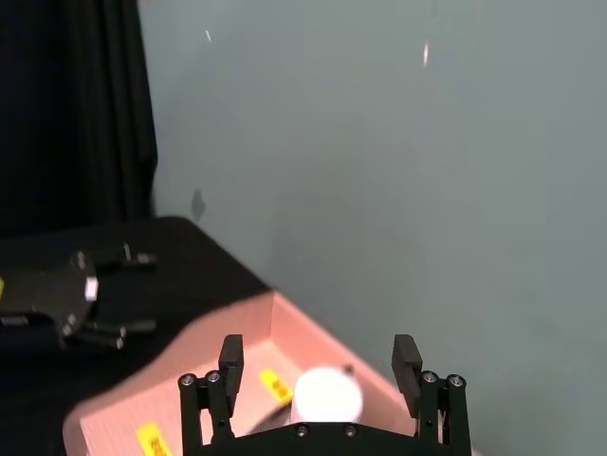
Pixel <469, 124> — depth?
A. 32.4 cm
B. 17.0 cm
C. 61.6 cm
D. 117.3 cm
A
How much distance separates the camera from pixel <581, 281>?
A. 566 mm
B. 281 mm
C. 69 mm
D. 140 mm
B
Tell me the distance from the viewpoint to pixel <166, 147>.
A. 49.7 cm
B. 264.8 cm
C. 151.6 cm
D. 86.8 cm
D
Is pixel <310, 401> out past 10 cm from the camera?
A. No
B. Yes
B
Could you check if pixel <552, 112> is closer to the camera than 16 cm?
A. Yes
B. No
B
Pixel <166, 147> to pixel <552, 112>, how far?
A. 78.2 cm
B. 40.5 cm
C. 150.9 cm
A
